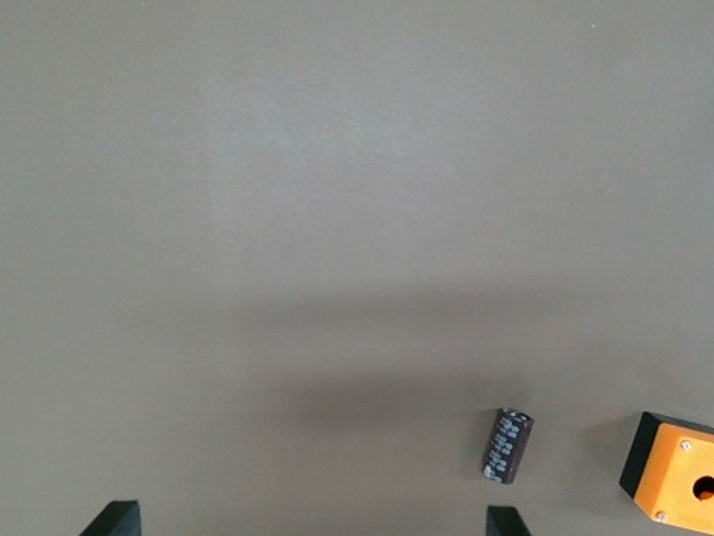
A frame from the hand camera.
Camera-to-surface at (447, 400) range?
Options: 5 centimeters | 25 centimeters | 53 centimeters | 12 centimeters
53 centimeters
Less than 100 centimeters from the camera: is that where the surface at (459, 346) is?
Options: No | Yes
Yes
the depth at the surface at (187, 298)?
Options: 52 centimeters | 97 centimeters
52 centimeters
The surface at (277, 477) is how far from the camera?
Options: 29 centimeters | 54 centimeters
54 centimeters
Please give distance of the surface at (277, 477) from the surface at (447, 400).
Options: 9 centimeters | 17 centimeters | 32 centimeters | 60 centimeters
17 centimeters
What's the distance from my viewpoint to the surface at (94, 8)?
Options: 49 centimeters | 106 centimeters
49 centimeters
